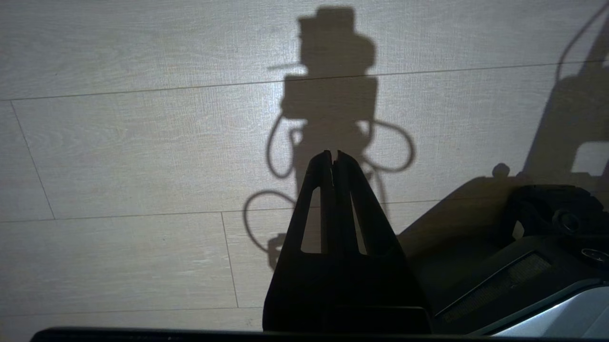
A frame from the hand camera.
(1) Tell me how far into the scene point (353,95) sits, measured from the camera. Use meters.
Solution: 0.440 m
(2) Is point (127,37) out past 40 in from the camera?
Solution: No
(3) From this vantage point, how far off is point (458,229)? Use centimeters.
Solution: 50.4 cm
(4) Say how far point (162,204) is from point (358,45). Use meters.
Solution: 0.387 m
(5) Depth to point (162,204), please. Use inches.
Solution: 19.8 in
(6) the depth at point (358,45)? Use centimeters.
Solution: 41.8 cm
